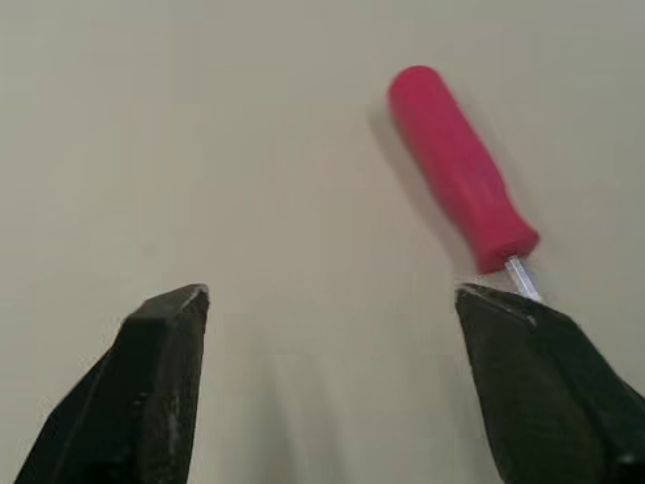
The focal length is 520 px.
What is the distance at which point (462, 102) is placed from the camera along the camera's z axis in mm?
207

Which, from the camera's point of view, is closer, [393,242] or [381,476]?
[381,476]

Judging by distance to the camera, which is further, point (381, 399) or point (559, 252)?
point (559, 252)

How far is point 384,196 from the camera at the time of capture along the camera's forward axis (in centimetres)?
18.3

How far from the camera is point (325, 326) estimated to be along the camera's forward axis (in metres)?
0.152

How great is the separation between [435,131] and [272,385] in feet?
0.343

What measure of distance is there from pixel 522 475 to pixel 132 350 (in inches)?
2.28

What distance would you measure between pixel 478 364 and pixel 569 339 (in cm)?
2.3

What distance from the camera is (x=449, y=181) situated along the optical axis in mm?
175

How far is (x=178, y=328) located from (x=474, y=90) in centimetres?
17.5

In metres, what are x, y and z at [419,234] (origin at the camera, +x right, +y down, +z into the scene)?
(0.032, -0.002, 0.174)

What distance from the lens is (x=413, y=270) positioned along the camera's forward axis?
16.5 cm

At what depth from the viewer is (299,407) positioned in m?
0.141

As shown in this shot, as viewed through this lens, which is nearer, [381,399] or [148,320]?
[148,320]

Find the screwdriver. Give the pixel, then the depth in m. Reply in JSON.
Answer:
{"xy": [457, 179], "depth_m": 0.173}

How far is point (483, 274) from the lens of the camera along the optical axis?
166 millimetres

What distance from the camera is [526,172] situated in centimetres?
18.8

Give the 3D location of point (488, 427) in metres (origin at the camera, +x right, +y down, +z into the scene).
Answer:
(0.028, 0.031, 0.087)
